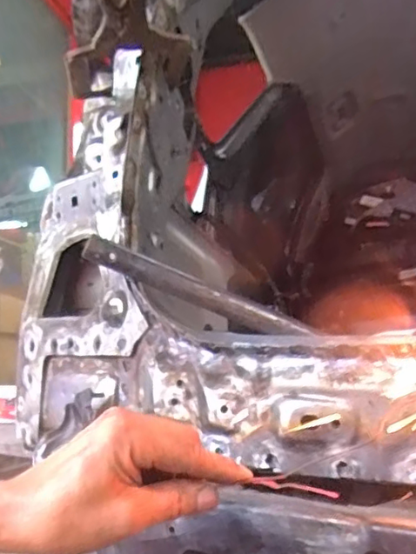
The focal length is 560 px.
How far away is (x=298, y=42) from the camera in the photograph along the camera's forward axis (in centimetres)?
170.1

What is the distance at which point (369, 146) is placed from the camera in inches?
86.28

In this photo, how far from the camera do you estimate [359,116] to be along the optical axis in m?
2.075

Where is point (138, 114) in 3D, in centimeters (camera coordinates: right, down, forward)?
(-7.7, -17.1, 66.0)

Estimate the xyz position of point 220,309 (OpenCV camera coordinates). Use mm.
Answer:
(12, 35, 559)

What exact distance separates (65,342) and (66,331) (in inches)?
0.48

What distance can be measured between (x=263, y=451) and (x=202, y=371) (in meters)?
0.090

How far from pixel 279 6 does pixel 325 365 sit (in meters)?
1.285

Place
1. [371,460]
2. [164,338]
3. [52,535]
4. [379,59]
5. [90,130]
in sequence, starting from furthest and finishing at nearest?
[379,59], [90,130], [164,338], [371,460], [52,535]

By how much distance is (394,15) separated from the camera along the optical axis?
1635 millimetres

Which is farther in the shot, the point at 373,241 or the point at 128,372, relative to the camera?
the point at 373,241

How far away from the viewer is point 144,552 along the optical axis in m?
0.462

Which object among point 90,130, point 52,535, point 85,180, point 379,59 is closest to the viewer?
point 52,535

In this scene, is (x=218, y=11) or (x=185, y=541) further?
(x=218, y=11)

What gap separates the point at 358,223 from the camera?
1949 millimetres

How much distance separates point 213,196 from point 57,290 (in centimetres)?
68.1

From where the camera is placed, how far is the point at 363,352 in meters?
0.422

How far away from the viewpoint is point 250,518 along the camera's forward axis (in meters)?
0.420

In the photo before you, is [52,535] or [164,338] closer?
[52,535]

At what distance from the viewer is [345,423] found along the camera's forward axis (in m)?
0.416

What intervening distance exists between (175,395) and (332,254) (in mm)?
1578

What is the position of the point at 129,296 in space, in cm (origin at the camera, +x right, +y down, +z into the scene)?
(-8.1, 2.2, 58.0)

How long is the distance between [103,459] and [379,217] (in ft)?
5.694
